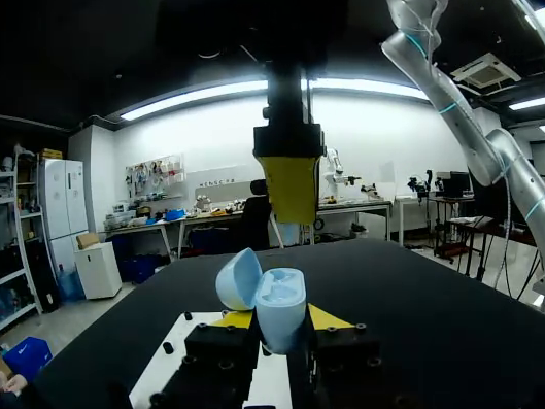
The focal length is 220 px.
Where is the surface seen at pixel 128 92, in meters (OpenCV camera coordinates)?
(-2.284, -1.826, 2.540)

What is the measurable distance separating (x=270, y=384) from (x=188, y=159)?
331.3 centimetres

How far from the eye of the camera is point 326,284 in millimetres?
377

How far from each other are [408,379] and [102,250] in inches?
105.90

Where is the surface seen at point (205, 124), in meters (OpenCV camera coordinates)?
(-1.031, -1.246, 3.081)

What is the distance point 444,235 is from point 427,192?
64.9 centimetres

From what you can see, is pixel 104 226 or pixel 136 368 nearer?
pixel 136 368

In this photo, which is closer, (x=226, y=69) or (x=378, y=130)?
(x=226, y=69)

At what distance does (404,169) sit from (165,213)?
372.6 centimetres

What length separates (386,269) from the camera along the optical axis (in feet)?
1.311

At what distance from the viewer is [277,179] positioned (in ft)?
0.300

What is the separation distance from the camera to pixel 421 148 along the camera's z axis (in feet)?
9.628

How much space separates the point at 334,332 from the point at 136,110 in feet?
11.825

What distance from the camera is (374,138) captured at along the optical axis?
9.759 ft

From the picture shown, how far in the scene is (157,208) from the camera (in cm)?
308.6

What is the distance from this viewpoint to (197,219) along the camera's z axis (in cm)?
253.7

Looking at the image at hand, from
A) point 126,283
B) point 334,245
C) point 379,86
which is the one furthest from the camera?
point 379,86

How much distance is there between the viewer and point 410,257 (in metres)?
0.440

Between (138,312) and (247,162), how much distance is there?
2.881 metres

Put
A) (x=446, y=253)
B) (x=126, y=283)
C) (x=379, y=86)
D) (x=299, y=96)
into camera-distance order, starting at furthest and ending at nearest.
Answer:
(x=379, y=86) > (x=126, y=283) > (x=446, y=253) > (x=299, y=96)

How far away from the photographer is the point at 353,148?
2989 mm

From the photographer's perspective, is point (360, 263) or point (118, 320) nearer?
point (118, 320)

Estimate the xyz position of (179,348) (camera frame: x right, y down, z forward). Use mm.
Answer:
(-116, 171, 203)
